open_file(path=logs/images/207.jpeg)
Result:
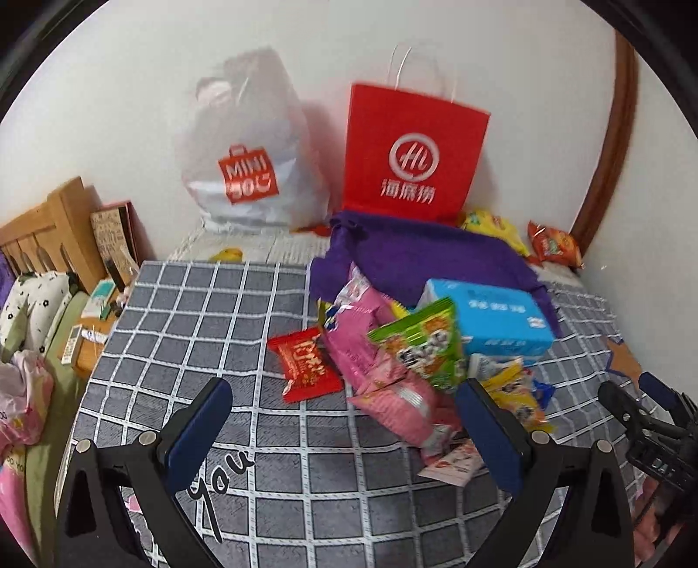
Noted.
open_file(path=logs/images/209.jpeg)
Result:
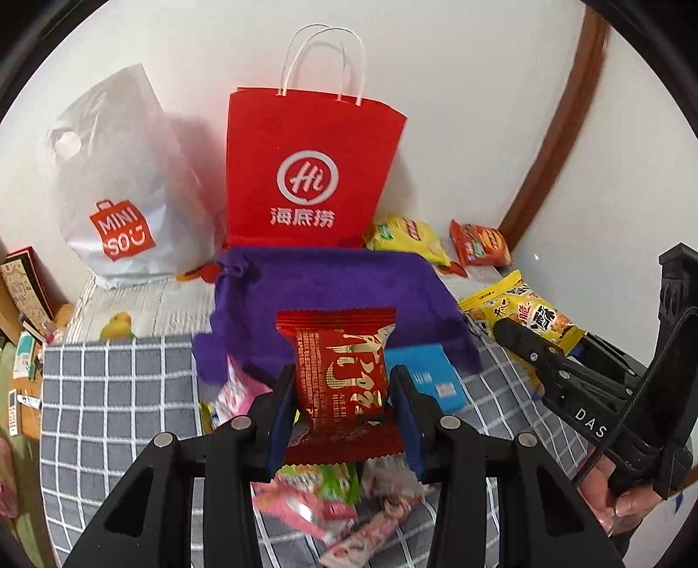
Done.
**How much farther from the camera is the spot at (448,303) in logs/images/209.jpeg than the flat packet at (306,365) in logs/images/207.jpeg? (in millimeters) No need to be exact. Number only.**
164

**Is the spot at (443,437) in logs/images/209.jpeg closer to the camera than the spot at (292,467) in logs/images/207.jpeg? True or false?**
True

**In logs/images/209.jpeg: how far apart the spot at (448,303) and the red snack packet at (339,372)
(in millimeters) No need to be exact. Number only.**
343

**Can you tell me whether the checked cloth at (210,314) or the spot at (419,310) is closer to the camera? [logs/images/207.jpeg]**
spot at (419,310)

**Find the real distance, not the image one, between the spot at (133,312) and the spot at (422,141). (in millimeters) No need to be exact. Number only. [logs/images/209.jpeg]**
573

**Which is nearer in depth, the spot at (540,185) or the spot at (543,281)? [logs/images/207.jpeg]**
spot at (543,281)

